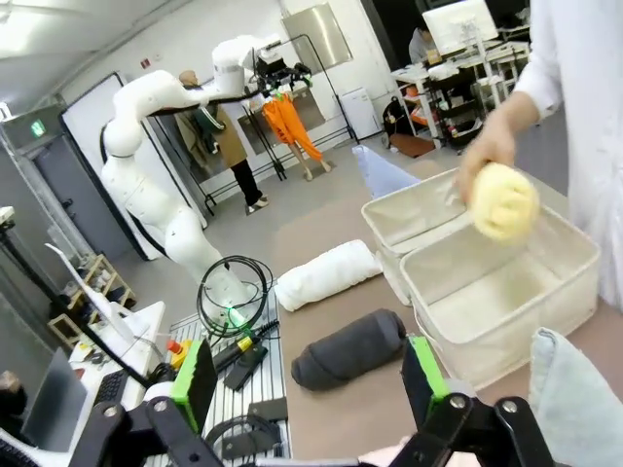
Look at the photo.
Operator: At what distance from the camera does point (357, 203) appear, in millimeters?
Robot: Its depth is about 1099 mm.
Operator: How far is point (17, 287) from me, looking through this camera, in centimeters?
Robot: 217.1 cm or so.
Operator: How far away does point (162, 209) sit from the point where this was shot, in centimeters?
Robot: Maybe 90.6 cm.
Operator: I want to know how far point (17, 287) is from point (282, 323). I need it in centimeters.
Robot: Roughly 274.3 cm.
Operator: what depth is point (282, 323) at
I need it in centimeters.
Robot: Somewhere near 79.4 cm.
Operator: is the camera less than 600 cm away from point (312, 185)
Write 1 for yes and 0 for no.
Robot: 1
